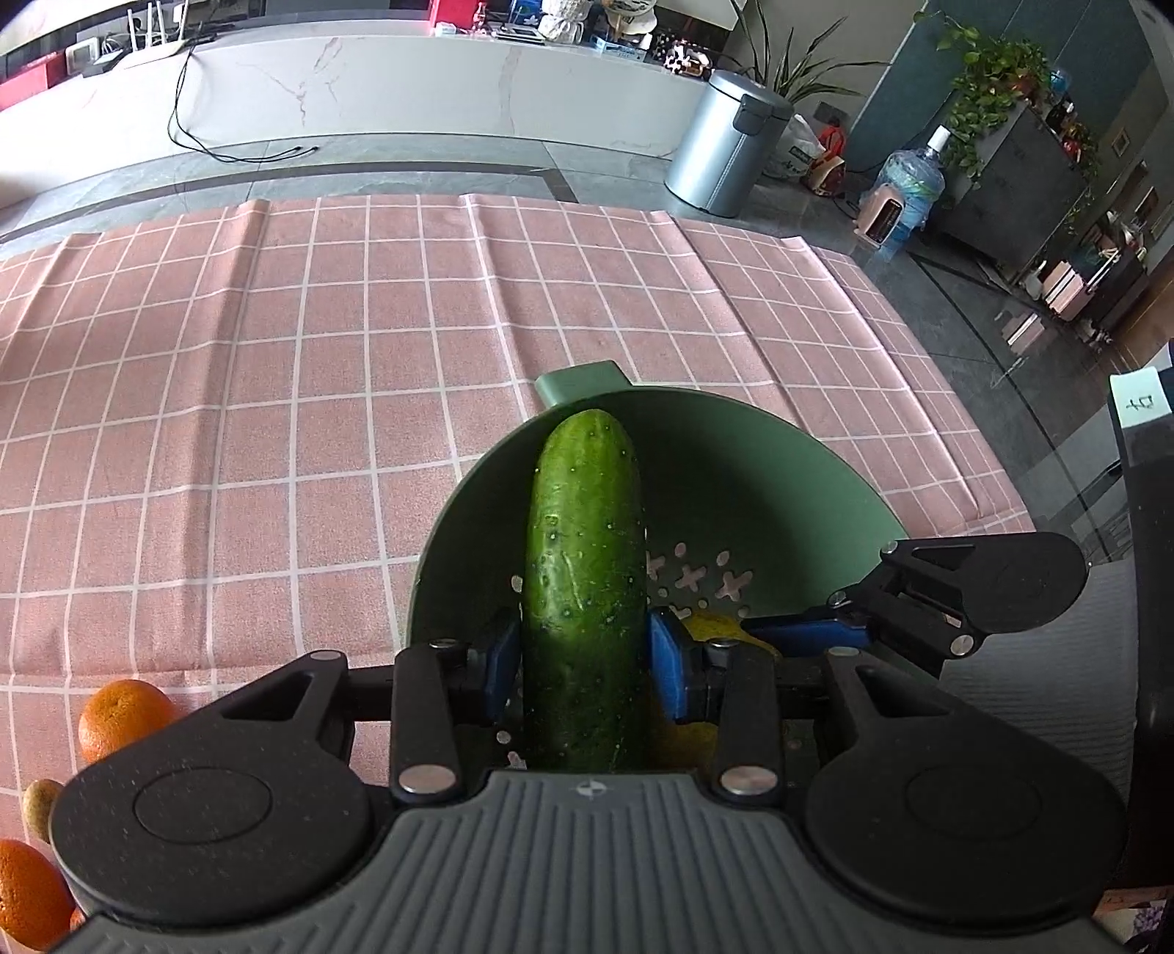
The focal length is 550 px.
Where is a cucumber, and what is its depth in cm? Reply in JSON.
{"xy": [585, 643], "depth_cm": 13.2}
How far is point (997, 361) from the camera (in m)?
1.651
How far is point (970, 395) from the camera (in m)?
1.364
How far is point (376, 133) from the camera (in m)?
1.167
